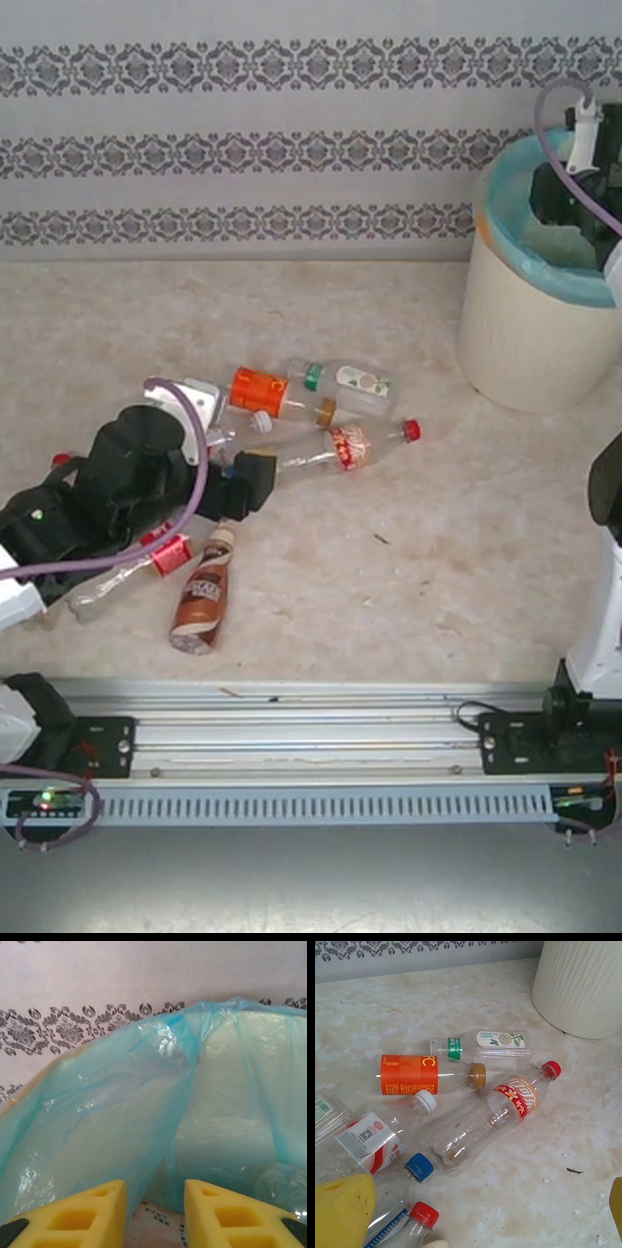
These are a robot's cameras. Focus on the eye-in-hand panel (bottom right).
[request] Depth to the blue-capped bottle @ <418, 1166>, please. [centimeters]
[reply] 29.5 cm
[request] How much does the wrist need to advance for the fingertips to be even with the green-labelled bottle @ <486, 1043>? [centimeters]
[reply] 32.0 cm
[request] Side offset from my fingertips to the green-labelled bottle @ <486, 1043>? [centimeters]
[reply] 1.1 cm left
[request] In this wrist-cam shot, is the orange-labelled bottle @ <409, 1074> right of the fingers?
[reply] no
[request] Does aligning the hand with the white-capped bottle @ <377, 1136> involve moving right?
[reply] no
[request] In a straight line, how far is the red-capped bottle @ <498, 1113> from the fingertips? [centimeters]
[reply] 24.9 cm
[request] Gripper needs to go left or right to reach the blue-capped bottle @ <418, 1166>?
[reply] left
